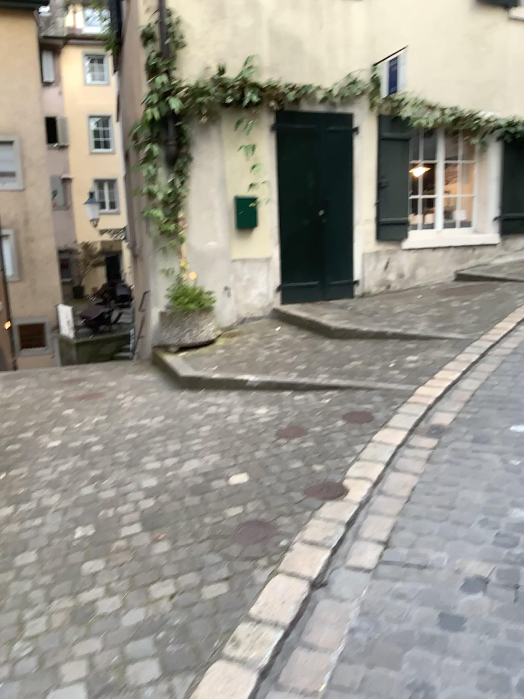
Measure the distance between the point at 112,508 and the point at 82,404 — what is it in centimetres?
218

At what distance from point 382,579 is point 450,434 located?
1415mm

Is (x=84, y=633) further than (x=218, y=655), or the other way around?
(x=84, y=633)

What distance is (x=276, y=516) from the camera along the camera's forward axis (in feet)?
8.51

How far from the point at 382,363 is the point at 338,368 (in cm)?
36

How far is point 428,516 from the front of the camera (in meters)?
2.57

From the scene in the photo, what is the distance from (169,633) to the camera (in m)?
1.94

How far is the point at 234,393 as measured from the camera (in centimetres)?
466

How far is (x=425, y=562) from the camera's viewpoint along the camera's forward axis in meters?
2.25

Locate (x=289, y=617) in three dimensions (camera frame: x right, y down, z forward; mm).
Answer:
(89, 918, 1995)

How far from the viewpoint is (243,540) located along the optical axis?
2.43 m

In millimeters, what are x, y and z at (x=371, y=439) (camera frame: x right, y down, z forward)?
(620, 529, 3361)

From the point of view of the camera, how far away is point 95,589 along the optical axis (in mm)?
2215

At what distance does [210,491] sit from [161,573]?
66 centimetres

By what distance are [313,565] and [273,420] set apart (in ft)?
5.42

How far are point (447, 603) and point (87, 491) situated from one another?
187 cm

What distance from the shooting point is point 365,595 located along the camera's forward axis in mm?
2104

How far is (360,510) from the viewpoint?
2.66 meters

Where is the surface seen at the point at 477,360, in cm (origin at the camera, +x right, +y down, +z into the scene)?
(168, 10, 460)
